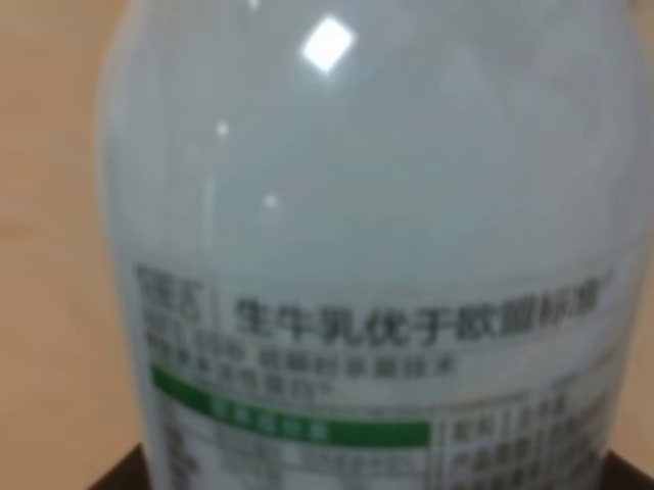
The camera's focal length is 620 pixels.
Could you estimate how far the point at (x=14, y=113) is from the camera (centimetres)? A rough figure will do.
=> It's about 31 cm away.
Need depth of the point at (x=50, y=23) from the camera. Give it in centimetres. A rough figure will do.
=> Roughly 31 cm.
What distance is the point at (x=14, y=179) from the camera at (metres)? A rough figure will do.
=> That's 0.31 m.
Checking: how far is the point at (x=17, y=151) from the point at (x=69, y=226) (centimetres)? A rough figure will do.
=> Roughly 5 cm in a straight line.
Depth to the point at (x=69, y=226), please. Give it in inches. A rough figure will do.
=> Roughly 12 in.
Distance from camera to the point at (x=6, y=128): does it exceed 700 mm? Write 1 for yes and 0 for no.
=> 0
